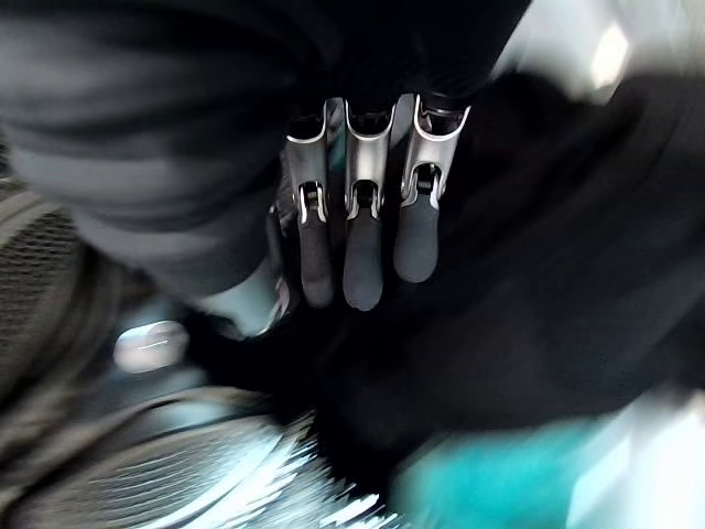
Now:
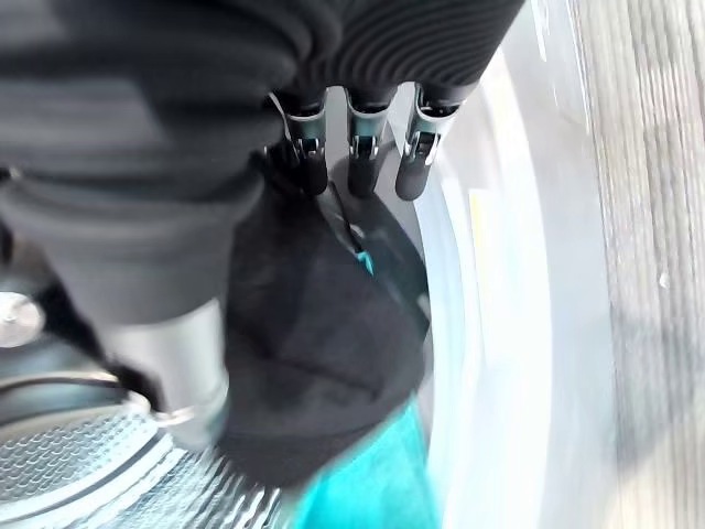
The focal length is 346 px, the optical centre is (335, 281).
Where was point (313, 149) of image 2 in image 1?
moved
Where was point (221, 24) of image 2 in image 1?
on the gripper
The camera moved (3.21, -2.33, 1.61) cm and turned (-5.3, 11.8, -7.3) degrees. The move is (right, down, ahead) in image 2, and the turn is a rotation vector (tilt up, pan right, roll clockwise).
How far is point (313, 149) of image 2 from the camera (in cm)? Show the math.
In image 1: it moved, so can't triangulate
Depth by eye ≈ 15.9 cm
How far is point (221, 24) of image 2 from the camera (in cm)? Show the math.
In image 1: it moves with the camera, so can't triangulate
Depth by eye ≈ 4.5 cm
